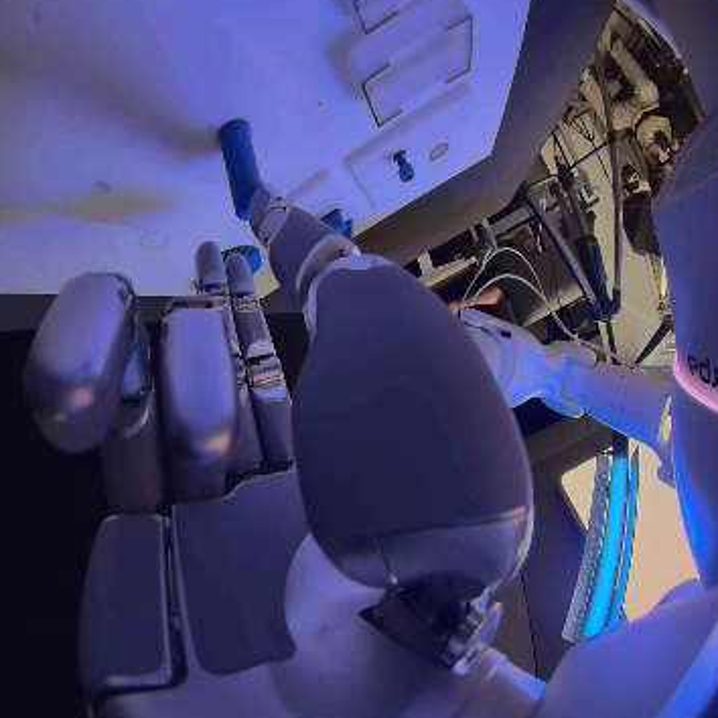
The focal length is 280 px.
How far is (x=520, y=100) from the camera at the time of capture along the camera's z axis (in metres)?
0.208

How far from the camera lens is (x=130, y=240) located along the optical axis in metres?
0.141

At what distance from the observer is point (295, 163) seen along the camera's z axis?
169 millimetres

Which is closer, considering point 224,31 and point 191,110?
point 224,31

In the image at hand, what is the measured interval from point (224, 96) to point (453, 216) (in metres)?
0.484

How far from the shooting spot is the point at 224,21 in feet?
0.203

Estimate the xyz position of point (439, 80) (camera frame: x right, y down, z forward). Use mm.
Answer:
(54, -129, 125)

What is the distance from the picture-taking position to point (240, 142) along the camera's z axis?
10.1cm

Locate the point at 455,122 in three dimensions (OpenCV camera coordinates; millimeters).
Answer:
(93, -162, 199)

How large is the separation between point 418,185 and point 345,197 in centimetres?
10.3

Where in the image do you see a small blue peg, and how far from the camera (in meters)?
(236, 159), 0.100 meters

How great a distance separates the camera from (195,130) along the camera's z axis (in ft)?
0.317

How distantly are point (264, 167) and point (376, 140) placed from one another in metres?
0.089

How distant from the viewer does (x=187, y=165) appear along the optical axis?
112mm

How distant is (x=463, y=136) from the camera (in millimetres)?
228

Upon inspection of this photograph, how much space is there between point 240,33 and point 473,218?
612 mm

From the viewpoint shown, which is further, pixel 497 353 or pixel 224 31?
pixel 497 353

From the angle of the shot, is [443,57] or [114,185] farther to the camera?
[443,57]
